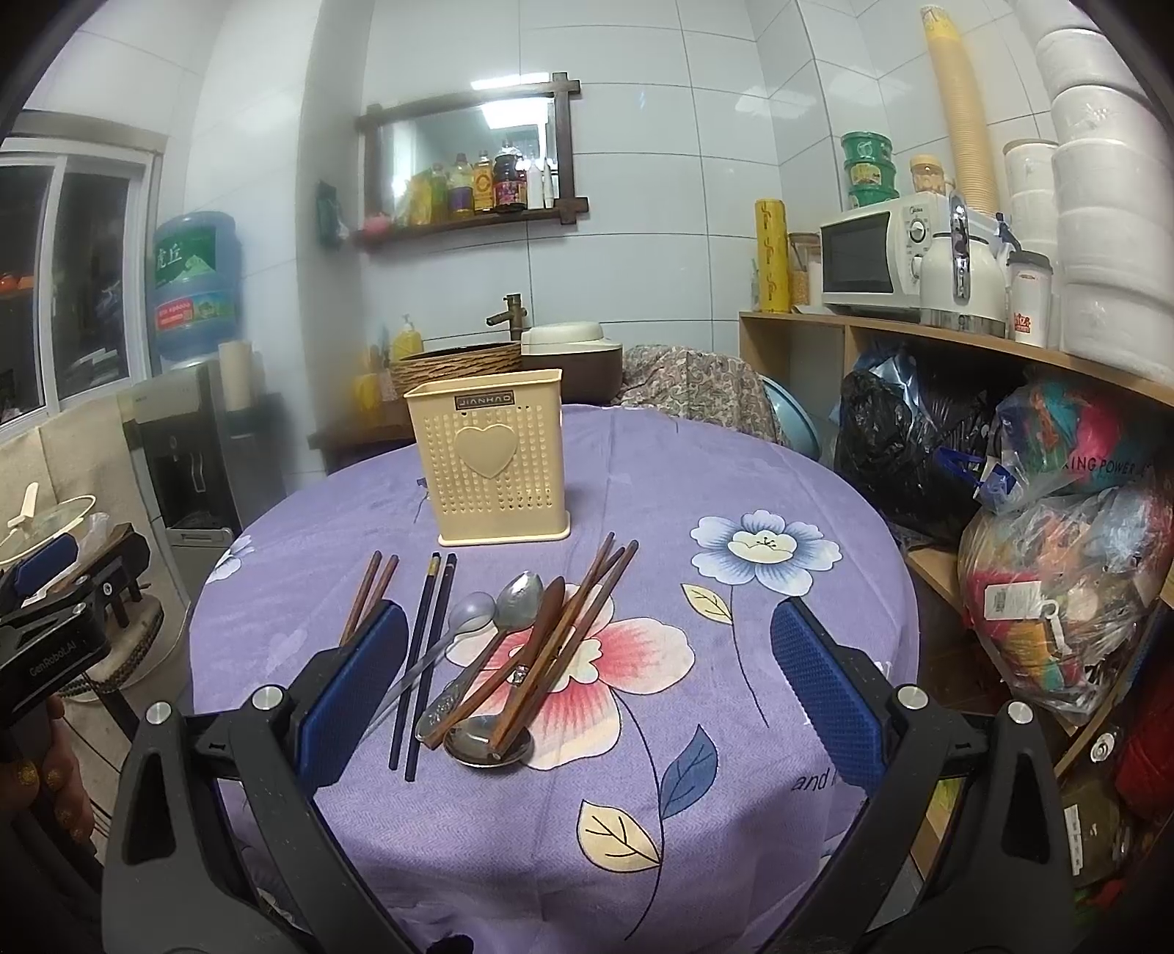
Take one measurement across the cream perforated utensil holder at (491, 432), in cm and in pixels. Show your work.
True size ≈ 13.1 cm
Edges: (422, 463), (562, 453)
Size in the image = √((562 - 422)² + (463 - 453)²) = 140 px
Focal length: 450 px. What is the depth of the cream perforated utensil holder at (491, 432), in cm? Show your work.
Distance = focal length · true size / size in the image = 450 · 13.1 / 140 = 42.1 cm
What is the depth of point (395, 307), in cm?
135.0
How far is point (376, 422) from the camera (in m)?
1.084
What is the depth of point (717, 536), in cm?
41.3
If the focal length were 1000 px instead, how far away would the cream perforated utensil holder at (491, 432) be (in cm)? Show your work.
Distance = focal length · true size / size in the image = 1000 · 13.1 / 140 = 93.6 cm
